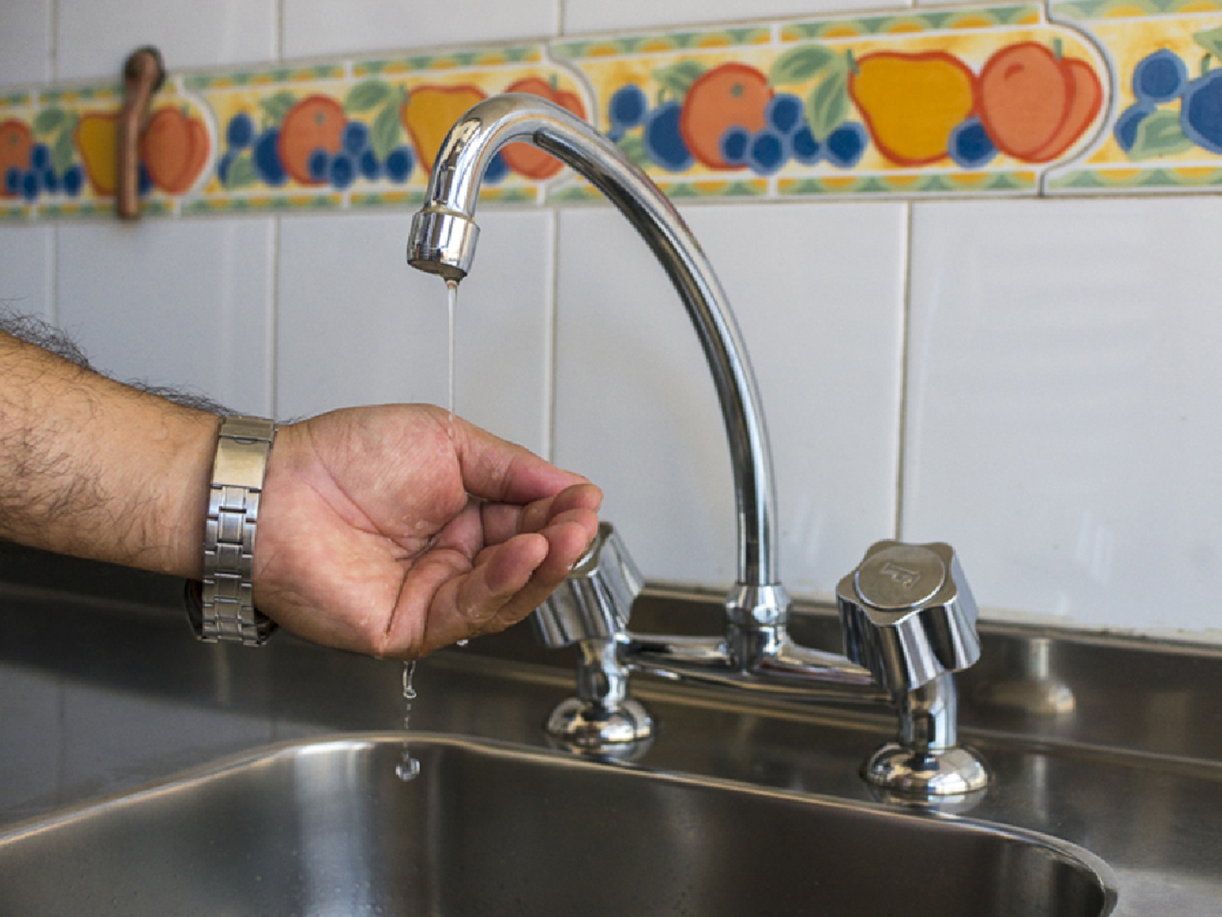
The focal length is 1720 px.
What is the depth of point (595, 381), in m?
0.674
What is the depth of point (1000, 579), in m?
0.617
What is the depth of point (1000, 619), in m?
0.618
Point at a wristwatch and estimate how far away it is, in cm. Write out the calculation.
Pixel: (234, 535)
Opposite edges: (224, 642), (243, 415)
Span in the image = sqrt((243 - 224)**2 + (642 - 415)**2) = 228 px
Physical span ~ 7.1 cm
Depth = focal length * physical span / span in the image = 1720 * 7.1 / 228 = 53.6 cm
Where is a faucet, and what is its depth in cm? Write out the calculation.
Pixel: (754, 642)
Opposite edges: (466, 114), (911, 794)
Span in the image = sqrt((911 - 466)**2 + (794 - 114)**2) = 813 px
Physical span ~ 26.4 cm
Depth = focal length * physical span / span in the image = 1720 * 26.4 / 813 = 55.9 cm
